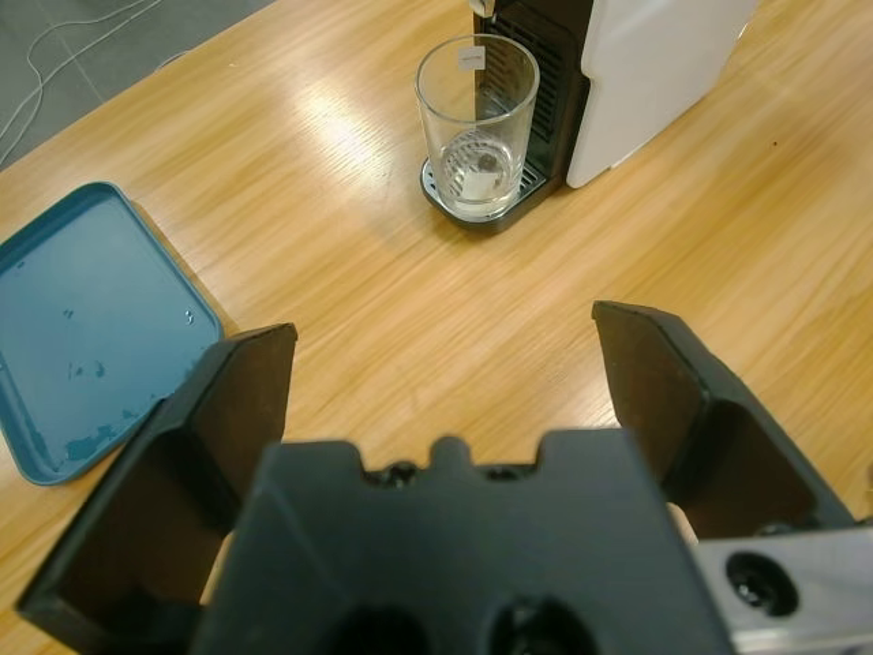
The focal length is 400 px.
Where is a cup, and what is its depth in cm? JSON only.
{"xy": [478, 81], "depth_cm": 27.1}
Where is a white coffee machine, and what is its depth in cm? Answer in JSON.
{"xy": [625, 64], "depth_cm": 23.8}
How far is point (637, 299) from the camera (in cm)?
29.6
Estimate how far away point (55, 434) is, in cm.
29.2
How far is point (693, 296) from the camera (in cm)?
29.3
